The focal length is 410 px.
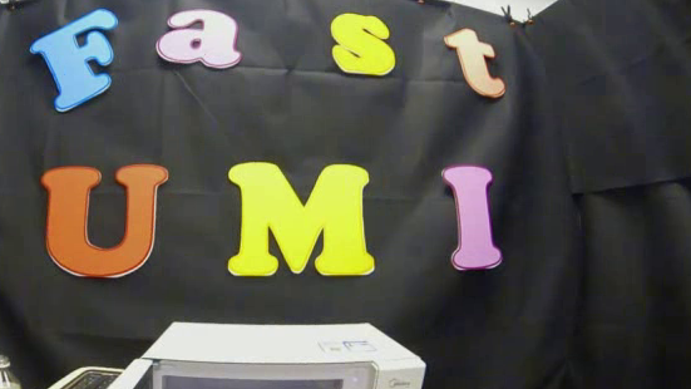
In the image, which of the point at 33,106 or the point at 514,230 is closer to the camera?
the point at 33,106

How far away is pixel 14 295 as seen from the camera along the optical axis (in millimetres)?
658

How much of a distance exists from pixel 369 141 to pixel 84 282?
0.801 metres

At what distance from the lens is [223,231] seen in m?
0.863

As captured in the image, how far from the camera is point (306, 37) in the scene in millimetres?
1056

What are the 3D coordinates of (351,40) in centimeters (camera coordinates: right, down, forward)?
(5.6, -49.6, 109.5)

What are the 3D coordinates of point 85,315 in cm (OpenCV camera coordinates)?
(-56.6, 30.6, 71.3)

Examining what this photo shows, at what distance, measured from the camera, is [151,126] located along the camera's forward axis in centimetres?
87.2

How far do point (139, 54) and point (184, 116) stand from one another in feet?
0.821

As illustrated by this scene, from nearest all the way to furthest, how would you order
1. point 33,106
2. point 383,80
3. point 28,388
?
point 28,388
point 33,106
point 383,80

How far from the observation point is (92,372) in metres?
0.519

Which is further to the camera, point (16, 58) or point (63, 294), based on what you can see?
point (16, 58)

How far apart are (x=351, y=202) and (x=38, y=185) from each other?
769 mm

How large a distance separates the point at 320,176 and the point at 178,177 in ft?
1.104

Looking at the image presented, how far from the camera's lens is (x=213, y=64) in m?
0.961

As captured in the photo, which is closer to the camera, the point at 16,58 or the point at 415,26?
the point at 16,58

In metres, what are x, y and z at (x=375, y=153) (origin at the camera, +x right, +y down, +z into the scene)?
(0.081, -0.117, 1.030)

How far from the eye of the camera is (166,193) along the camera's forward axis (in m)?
0.842

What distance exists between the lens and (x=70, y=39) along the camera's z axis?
0.850 metres

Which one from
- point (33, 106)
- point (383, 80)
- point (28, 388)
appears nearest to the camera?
point (28, 388)

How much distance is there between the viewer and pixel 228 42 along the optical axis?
0.991 metres

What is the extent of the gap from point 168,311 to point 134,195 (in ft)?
1.040

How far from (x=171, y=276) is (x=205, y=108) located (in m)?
0.472
